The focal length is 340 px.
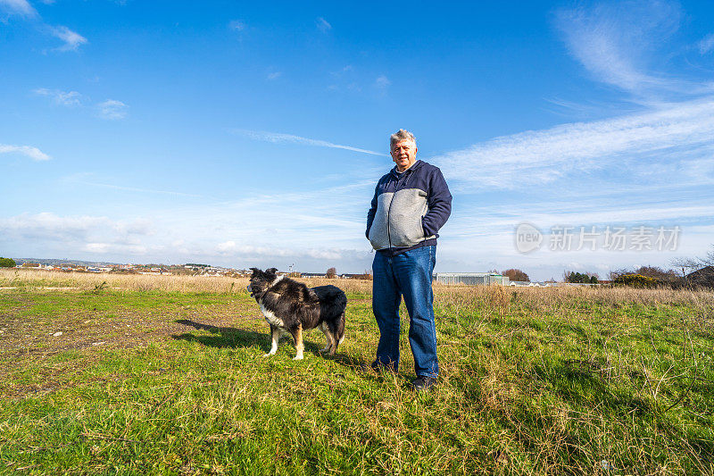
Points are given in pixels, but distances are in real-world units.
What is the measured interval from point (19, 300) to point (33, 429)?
15836 millimetres

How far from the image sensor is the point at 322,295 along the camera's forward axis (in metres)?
5.99

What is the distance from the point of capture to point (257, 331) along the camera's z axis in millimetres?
8203

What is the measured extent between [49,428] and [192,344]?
3.95 metres

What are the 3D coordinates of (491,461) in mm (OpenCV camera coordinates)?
(1034, 1717, 2582)

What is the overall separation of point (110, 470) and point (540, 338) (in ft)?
20.6

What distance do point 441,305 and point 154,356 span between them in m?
7.59

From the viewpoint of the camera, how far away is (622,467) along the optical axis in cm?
251

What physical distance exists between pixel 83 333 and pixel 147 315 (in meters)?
2.95

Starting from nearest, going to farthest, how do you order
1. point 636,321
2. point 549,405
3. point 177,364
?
point 549,405 → point 177,364 → point 636,321

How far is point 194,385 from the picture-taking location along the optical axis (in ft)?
12.6

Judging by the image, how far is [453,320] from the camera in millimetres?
8391

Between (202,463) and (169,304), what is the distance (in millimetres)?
13306

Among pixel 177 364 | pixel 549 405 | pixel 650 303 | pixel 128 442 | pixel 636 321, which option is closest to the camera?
pixel 128 442

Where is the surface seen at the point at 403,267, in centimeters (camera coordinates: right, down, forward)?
(55, 35, 394)

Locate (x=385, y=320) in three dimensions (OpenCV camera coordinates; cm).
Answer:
(36, 105, 429)

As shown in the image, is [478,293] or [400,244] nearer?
[400,244]

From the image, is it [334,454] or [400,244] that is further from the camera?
[400,244]

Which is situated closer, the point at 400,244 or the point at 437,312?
the point at 400,244

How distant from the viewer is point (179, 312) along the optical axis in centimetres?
1188

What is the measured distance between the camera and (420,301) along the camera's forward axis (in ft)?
12.6

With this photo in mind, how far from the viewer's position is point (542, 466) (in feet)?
8.23

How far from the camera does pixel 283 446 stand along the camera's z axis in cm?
271
